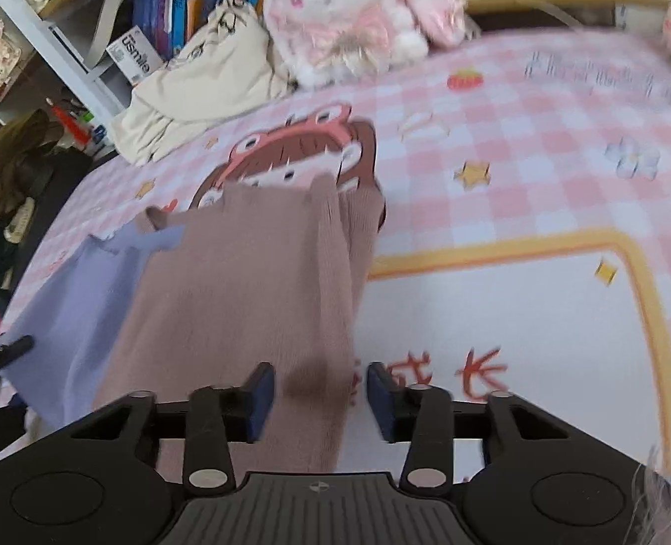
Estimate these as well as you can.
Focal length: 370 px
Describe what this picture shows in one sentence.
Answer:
A black gripper is in front of a folded mauve-brown and blue-grey piece of fabric on a table with a pink checked, cartoon-printed cover, with a cream cloth bag and plush toys behind it.
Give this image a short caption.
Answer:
Gripper over folded fabric on a pink checked mat
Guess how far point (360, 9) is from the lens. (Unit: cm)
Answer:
about 29.8 cm
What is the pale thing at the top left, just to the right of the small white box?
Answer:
A cream cloth bag
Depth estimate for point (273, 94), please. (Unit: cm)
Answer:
about 41.3 cm
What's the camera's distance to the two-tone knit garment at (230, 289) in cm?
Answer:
about 22.2 cm
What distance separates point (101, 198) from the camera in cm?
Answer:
about 50.7 cm
